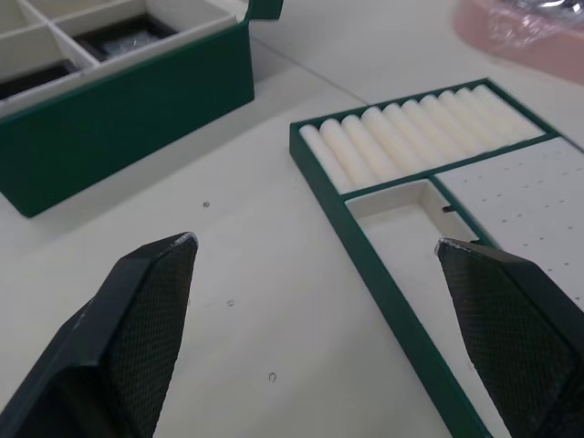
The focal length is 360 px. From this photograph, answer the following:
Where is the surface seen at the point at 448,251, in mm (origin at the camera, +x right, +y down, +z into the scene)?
(44, 9, 97)

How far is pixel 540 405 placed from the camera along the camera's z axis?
6.2 centimetres

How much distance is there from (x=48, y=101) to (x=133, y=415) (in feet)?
0.57

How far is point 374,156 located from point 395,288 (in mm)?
85

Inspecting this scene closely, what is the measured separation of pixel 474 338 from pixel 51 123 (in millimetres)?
208

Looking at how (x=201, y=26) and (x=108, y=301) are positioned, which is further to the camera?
(x=201, y=26)

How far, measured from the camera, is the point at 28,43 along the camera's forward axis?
0.26m

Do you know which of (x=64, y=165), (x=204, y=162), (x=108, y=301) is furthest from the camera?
(x=204, y=162)

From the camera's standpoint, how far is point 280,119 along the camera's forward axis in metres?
0.26

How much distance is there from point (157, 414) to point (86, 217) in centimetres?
16.8

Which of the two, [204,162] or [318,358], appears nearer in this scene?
[318,358]

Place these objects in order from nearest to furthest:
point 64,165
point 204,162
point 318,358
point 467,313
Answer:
point 467,313
point 318,358
point 64,165
point 204,162

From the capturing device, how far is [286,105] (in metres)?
0.27

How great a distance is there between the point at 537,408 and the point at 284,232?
5.85 inches

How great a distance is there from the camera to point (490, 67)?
31.2 cm

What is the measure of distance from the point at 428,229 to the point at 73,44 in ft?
0.88

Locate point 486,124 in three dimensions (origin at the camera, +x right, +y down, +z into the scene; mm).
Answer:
(127, -61, 225)

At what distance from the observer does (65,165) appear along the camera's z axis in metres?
0.20

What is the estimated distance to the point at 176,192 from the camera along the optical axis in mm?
218

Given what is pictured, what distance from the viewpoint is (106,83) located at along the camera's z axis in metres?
0.19

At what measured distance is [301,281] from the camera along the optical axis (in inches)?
7.15

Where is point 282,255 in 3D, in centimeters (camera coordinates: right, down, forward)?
(-0.4, 2.0, 19.1)

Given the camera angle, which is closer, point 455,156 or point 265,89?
point 455,156
